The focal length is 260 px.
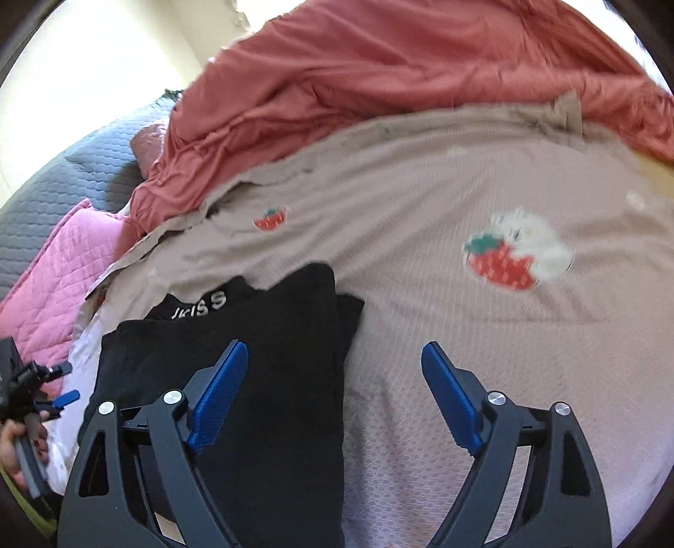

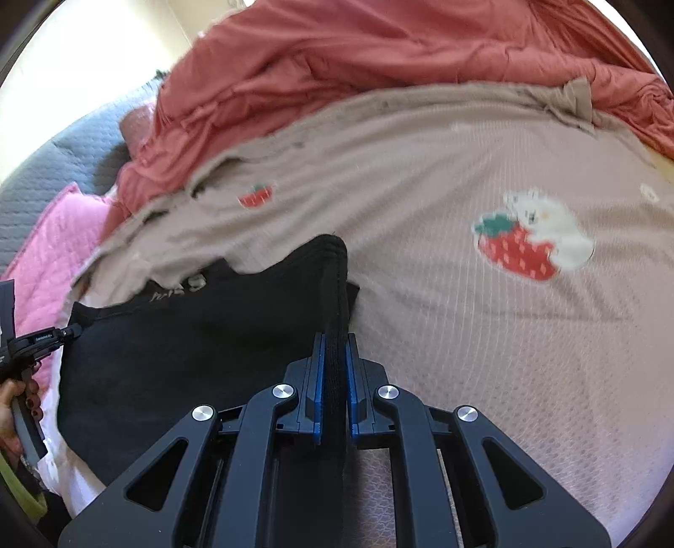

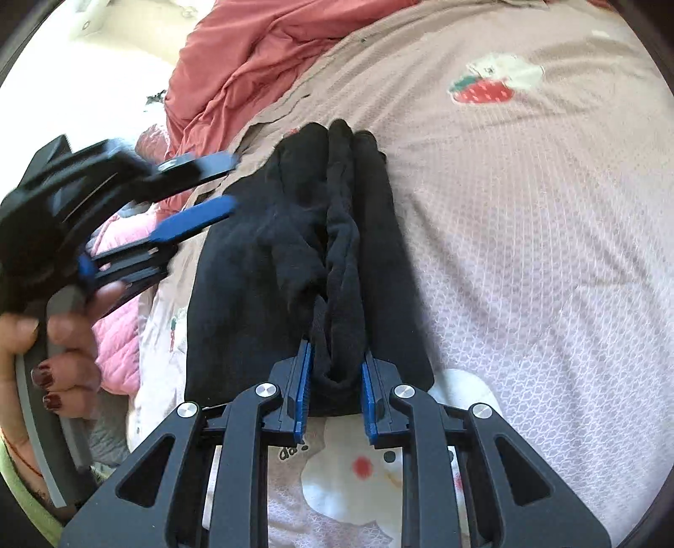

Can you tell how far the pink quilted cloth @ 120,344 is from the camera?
55.9 centimeters.

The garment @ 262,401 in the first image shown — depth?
15.2 centimeters.

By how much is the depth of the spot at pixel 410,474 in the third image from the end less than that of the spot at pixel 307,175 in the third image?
7.7 centimeters.

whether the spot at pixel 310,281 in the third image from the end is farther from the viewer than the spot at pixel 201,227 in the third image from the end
Nope.

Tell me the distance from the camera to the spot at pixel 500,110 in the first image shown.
28.9 centimeters.

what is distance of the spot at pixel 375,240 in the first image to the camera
24.6 centimeters.

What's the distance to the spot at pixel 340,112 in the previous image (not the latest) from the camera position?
34.6 centimeters.

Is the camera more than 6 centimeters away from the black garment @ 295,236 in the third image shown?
Yep.

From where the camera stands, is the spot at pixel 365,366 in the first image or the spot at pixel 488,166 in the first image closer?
The spot at pixel 365,366 in the first image.

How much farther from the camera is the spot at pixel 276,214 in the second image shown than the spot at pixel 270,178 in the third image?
7.8 centimeters.

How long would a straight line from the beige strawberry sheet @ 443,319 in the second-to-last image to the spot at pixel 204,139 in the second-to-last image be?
52.0 centimeters.

